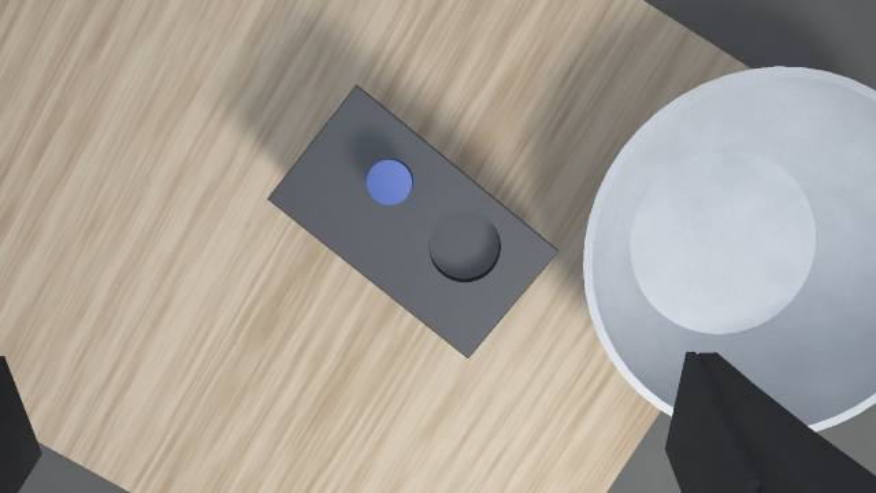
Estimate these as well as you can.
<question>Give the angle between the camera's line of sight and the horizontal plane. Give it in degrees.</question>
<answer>82</answer>
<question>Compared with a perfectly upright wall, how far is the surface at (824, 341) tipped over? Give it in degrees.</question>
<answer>34</answer>
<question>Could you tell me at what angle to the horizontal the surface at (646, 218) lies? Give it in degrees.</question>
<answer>0</answer>
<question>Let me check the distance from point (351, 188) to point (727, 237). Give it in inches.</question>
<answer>6</answer>
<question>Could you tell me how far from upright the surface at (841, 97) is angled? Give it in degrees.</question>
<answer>18</answer>
